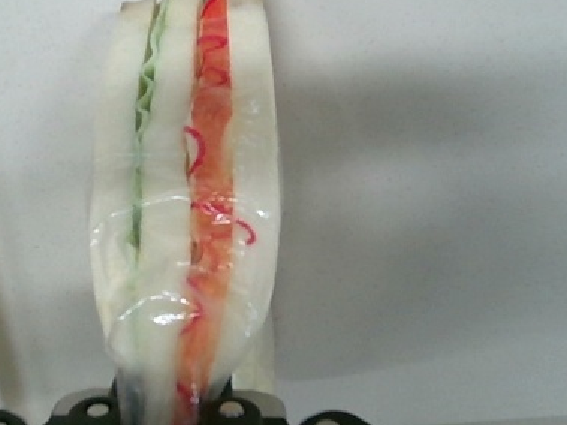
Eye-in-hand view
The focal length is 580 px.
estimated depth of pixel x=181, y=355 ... 12.7 centimeters
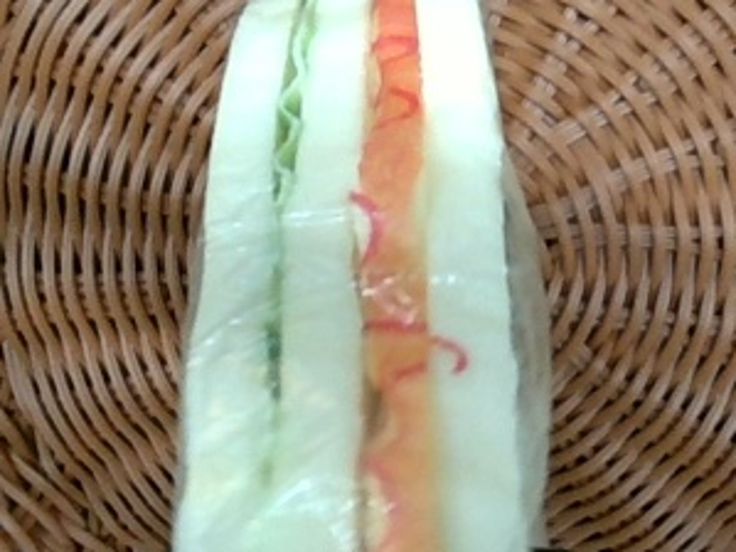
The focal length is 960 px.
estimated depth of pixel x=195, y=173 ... 22.4 centimeters
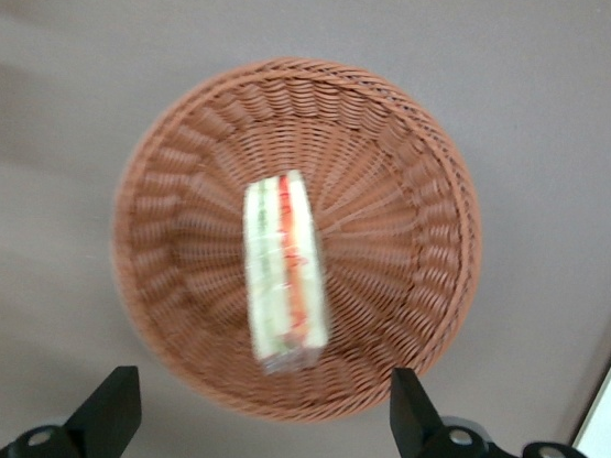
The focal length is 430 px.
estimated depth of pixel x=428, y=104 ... 37.4 centimeters
